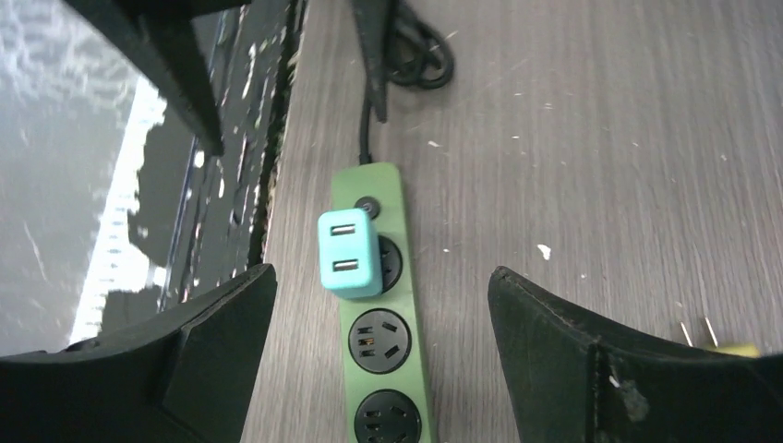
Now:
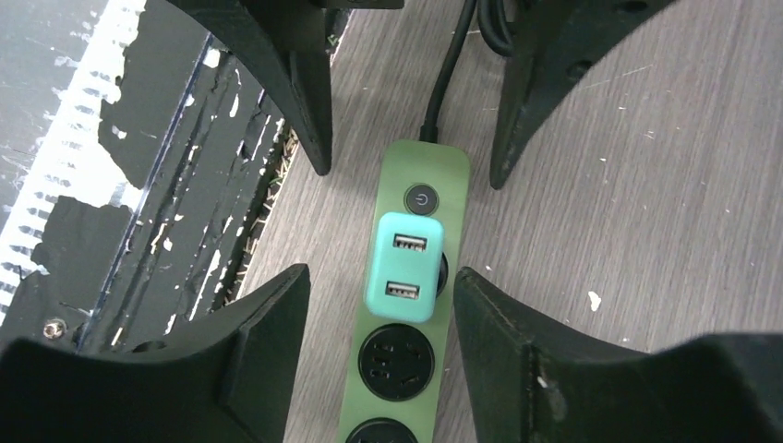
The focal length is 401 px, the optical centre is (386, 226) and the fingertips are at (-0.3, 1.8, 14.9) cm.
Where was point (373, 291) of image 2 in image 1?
[323, 272]
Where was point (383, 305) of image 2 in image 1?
[333, 281]
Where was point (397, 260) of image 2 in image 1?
[336, 244]
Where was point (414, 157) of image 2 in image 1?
[353, 179]
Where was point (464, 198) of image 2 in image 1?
[401, 197]
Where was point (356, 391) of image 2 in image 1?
[353, 373]
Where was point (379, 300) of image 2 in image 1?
[330, 277]
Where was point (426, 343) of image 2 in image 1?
[399, 319]
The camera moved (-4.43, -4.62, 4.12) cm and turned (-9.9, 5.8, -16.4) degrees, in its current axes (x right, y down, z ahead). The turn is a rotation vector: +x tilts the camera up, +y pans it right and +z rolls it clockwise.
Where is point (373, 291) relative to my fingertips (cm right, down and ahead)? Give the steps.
Same point in image 1: (323, 272)
Lens distortion: small
Without the rotation = (323, 272) rotated by (9.9, -5.8, 16.4) degrees = (280, 178)
Shift in y = 178 - 291 = -113 px
Pixels from centre = 178 - 226 = -48 px
Depth = (focal length * move down - pixels from centre * move ahead) / shift = (401 * (-4.62) - (-48) * 4.12) / (-113) = (-1852.62 - (-197.76)) / (-113) = -1654.86 / (-113) = 14.6 cm
Right of the camera = (x - centre x) * depth / focal length = (373 - 386) * 14.6 / 401 = -0.5 cm
Down from the camera = (y - centre y) * depth / focal length = (291 - 226) * 14.6 / 401 = 2.4 cm
Offset = (right, down, depth) - fingertips = (-0.5, 2.4, 14.6) - (-0.3, 1.8, 14.9) = (-0.2, 0.6, -0.3) cm
Between the fingers? yes
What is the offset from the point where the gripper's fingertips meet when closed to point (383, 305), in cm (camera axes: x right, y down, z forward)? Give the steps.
Same point in image 1: (333, 281)
Lens distortion: small
Without the rotation = (333, 281) rotated by (9.9, -5.8, 16.4) degrees = (288, 189)
Shift in y = 189 - 305 = -116 px
Pixels from centre = 189 - 226 = -37 px
Depth = (focal length * move down - pixels from centre * move ahead) / shift = (401 * (-4.62) - (-37) * 4.12) / (-116) = (-1852.62 - (-152.44)) / (-116) = -1700.18 / (-116) = 14.7 cm
Right of the camera = (x - centre x) * depth / focal length = (383 - 386) * 14.7 / 401 = -0.1 cm
Down from the camera = (y - centre y) * depth / focal length = (305 - 226) * 14.7 / 401 = 2.9 cm
Offset = (right, down, depth) - fingertips = (-0.1, 2.9, 14.7) - (-0.3, 1.8, 14.9) = (0.2, 1.1, -0.2) cm
Between the fingers? yes
